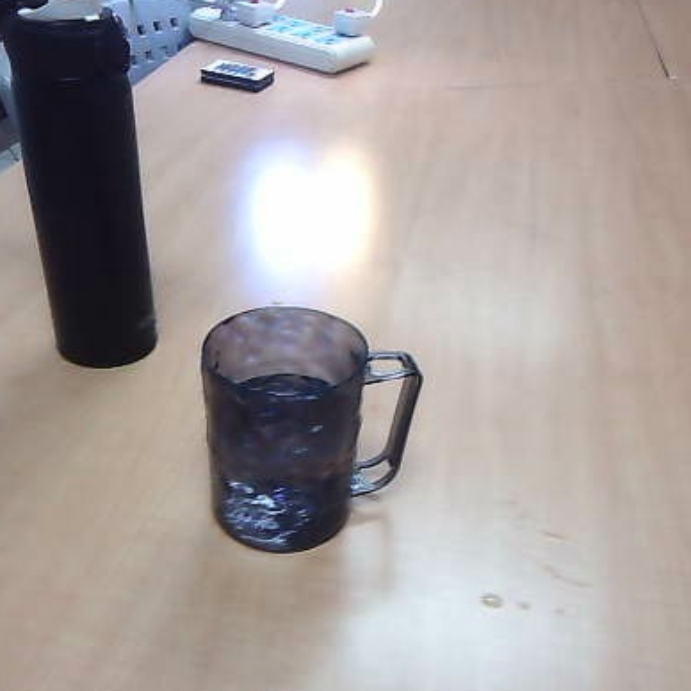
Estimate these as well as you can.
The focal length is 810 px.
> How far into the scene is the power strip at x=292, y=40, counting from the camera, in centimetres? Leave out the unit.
113.1
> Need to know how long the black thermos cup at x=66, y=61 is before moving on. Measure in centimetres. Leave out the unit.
20.1
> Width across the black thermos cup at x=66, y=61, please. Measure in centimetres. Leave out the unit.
6.1
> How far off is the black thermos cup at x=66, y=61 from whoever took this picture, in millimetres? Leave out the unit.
418
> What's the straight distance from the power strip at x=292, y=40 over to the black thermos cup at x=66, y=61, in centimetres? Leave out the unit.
79.1
